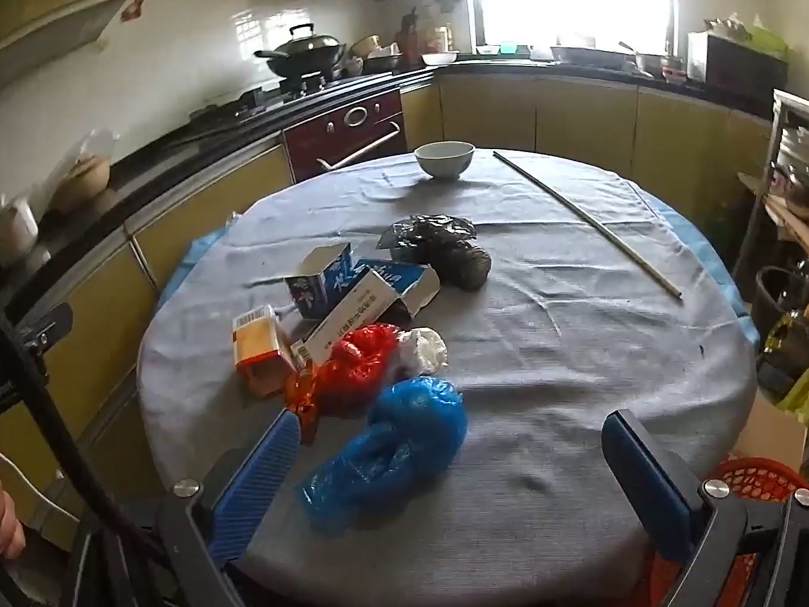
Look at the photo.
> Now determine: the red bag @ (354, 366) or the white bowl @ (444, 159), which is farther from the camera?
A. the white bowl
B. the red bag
A. the white bowl
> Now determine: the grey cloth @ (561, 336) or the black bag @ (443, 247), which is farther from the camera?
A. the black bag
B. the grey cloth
A. the black bag
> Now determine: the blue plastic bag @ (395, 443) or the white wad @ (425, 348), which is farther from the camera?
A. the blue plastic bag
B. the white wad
B. the white wad
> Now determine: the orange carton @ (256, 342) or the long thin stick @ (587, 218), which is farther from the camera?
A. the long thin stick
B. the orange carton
A. the long thin stick
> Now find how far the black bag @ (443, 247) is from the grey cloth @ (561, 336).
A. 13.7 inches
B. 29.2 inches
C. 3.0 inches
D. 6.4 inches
D. 6.4 inches
